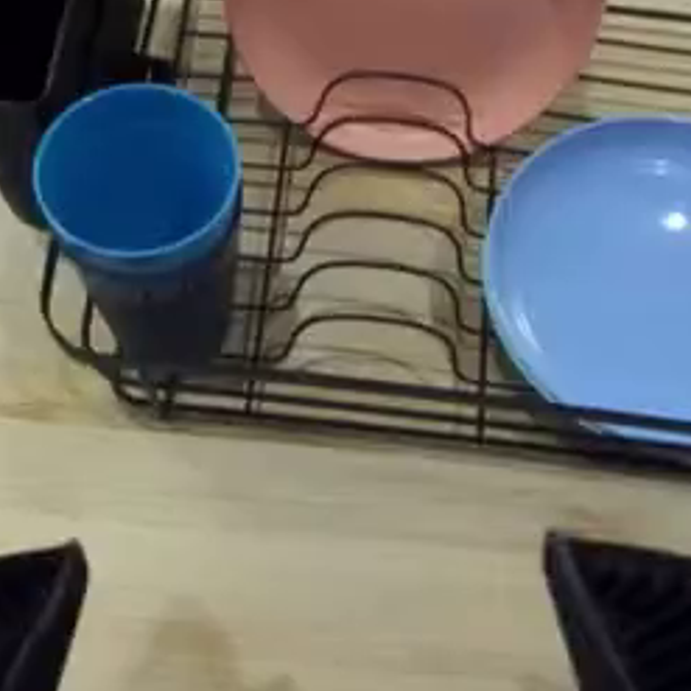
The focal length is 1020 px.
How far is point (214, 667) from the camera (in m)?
0.457
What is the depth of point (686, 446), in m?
0.449
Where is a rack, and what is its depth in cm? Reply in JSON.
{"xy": [359, 353], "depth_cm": 51.0}
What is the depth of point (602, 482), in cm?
49.2
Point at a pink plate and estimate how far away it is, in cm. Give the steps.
Position in the image: (490, 34)
Endpoints: (250, 69), (580, 69)
Span in pixels = 580 − 250 = 330 px
Real span ≈ 16.2 cm
Distance from the camera = focal length × real span ÷ span in pixels = 1020 × 16.2 ÷ 330 = 50.1 cm
